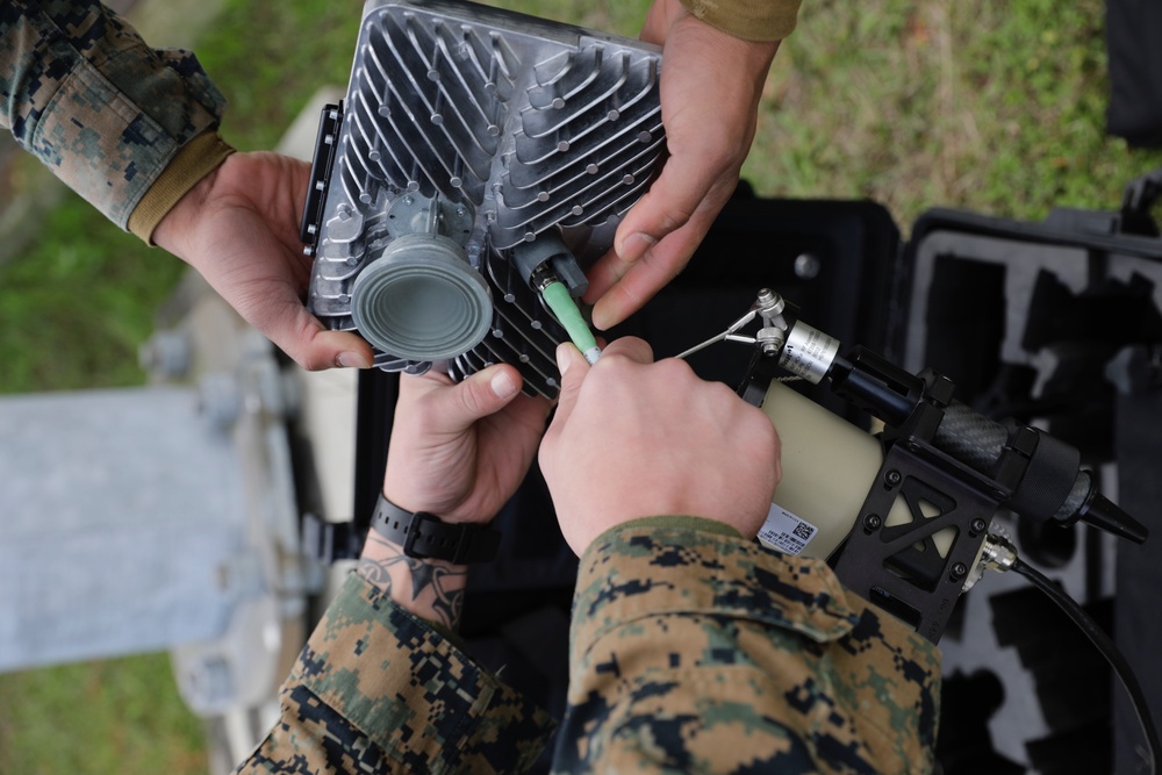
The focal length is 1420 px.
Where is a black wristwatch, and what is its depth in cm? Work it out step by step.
Pixel: (434, 535)
Edges: (371, 518), (495, 551)
Apparent size = sqrt((495 - 371)^2 + (551 - 518)^2) = 128 px
Actual size ≈ 7.7 cm
Depth = focal length * actual size / apparent size = 1420 * 7.7 / 128 = 85.4 cm
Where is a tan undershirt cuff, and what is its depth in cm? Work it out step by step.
Pixel: (178, 181)
Edges: (133, 231), (219, 136)
Apparent size = sqrt((219 - 133)^2 + (231 - 136)^2) = 128 px
Actual size ≈ 7.4 cm
Depth = focal length * actual size / apparent size = 1420 * 7.4 / 128 = 82.1 cm
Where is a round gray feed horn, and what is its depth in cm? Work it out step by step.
Pixel: (422, 300)
Edges: (352, 289), (492, 310)
Apparent size = sqrt((492 - 352)^2 + (310 - 289)^2) = 142 px
Actual size ≈ 6.8 cm
Depth = focal length * actual size / apparent size = 1420 * 6.8 / 142 = 68.0 cm
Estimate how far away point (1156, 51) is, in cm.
106.0
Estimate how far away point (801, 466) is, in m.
0.706
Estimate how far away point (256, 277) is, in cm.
78.5
